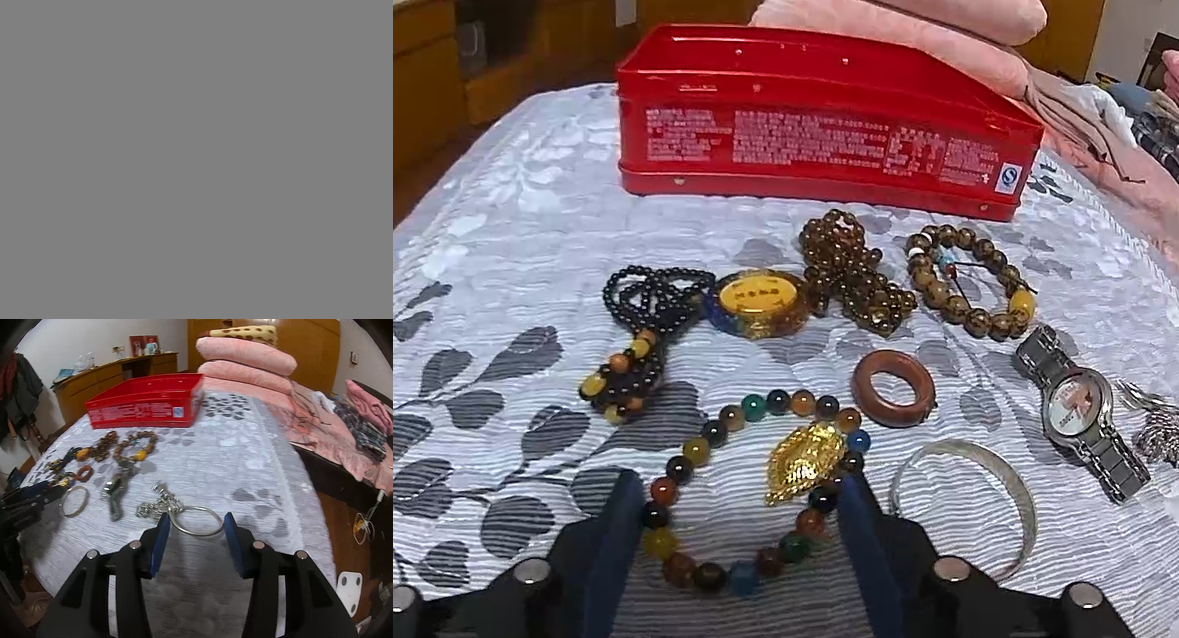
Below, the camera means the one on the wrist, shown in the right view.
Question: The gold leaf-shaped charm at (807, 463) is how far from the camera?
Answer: 13.1 cm

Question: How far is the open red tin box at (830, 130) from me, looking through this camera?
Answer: 23.2 cm

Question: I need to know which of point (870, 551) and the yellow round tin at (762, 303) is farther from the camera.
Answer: the yellow round tin at (762, 303)

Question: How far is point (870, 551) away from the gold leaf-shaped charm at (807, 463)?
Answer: 4.8 cm

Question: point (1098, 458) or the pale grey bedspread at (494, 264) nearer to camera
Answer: point (1098, 458)

